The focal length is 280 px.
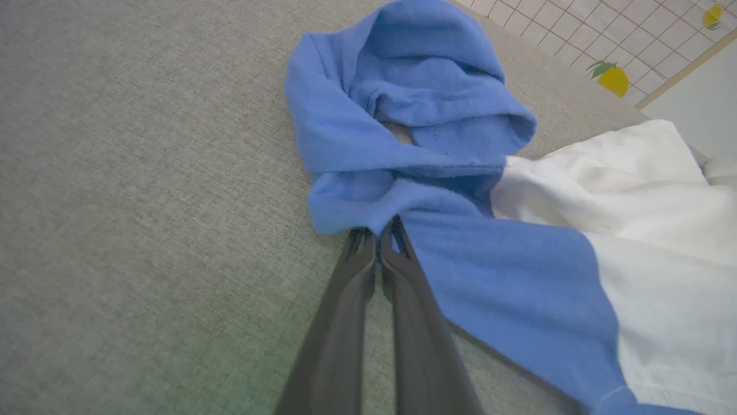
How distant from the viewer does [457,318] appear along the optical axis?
4.69 inches

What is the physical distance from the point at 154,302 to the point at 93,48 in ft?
0.469

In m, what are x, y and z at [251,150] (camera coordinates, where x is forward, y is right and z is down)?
(0.135, -0.056, -0.022)

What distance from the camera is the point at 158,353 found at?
9.4 cm

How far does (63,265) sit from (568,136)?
28.7 centimetres

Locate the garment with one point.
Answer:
(506, 276)

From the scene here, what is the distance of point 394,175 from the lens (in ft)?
0.443

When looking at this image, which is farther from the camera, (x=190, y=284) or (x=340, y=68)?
(x=340, y=68)

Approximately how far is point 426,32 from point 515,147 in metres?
0.086

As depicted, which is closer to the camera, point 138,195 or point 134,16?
point 138,195

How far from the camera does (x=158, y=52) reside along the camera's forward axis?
151 millimetres

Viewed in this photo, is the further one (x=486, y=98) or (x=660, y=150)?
(x=660, y=150)

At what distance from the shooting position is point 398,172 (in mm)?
135

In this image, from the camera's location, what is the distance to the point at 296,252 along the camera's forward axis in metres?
0.119

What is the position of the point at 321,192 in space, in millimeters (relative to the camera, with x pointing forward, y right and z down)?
(125, -20, -2)

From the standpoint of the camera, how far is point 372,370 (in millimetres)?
104

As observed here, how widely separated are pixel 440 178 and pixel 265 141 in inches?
3.51

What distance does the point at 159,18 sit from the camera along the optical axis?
16.5cm
